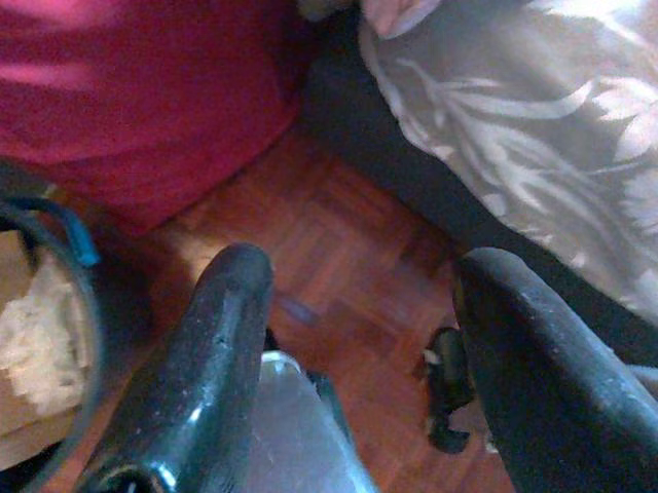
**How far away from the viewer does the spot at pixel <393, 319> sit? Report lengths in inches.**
27.5 inches

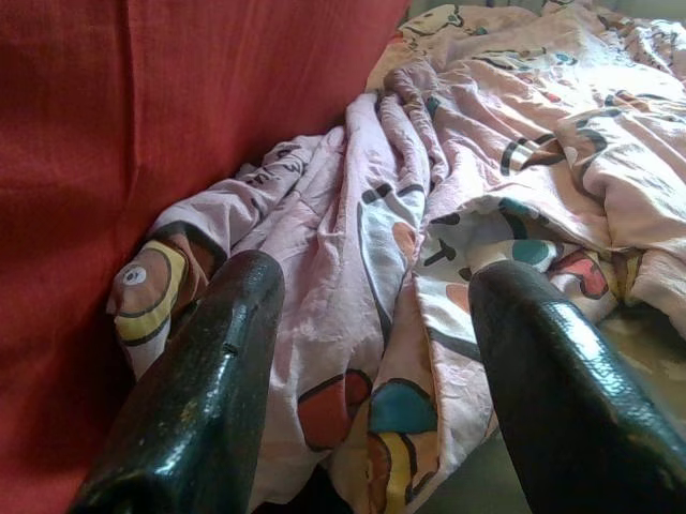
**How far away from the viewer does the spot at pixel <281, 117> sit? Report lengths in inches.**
16.9 inches

